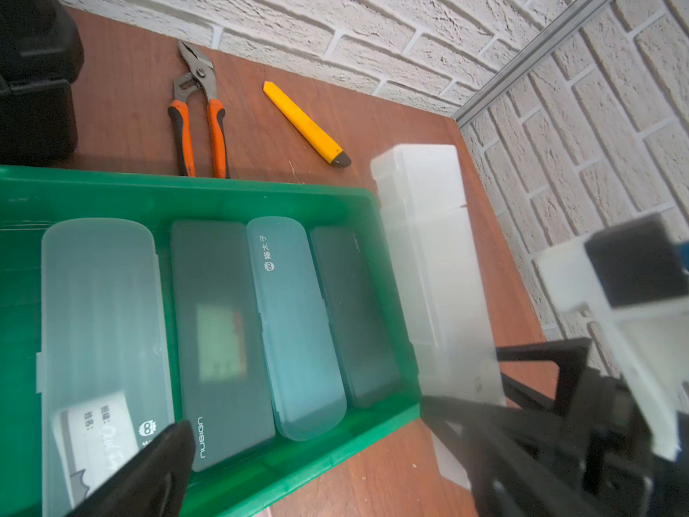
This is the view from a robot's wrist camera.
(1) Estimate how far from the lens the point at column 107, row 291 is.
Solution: The point at column 107, row 291 sits about 220 mm away.
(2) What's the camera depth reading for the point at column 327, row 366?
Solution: Close to 298 mm.
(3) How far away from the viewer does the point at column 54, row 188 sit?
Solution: 194 mm, roughly.
